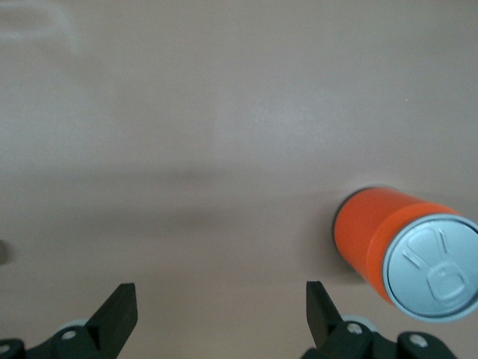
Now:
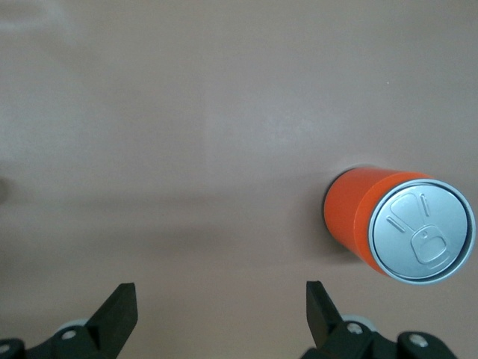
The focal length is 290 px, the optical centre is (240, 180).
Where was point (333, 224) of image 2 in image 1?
[344, 247]
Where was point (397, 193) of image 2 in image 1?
[416, 227]
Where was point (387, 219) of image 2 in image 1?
[403, 254]
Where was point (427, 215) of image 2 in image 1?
[446, 252]
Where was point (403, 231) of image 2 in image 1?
[419, 267]
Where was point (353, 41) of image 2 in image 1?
[372, 55]
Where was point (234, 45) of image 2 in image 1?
[246, 57]
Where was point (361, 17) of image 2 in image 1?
[382, 29]
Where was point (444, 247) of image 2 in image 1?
[462, 284]
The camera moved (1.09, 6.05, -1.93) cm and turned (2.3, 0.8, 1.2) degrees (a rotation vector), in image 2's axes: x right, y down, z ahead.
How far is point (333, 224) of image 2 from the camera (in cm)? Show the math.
Same point in image 1: (344, 247)
Lens distortion: small
Without the rotation = (344, 247) rotated by (-2.3, -0.8, -1.2) degrees = (342, 257)
Disparity in y = 257 - 224 = 33 px
Pixels from centre = 257 - 180 = 77 px
Depth = (focal length · move down - pixels from centre · move ahead) / disparity = (290 · 6.05 - 77 · (-1.93)) / 33 = (1754.5 - (-148.61)) / 33 = 1903.11 / 33 = 57.7 cm
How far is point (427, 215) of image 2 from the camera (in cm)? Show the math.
Same point in image 1: (446, 252)
Lens distortion: small
Without the rotation = (446, 252) rotated by (-2.3, -0.8, -1.2) degrees = (444, 259)
Disparity in y = 259 - 215 = 44 px
Pixels from centre = 259 - 180 = 79 px
Depth = (focal length · move down - pixels from centre · move ahead) / disparity = (290 · 6.05 - 79 · (-1.93)) / 44 = (1754.5 - (-152.47)) / 44 = 1906.97 / 44 = 43.3 cm
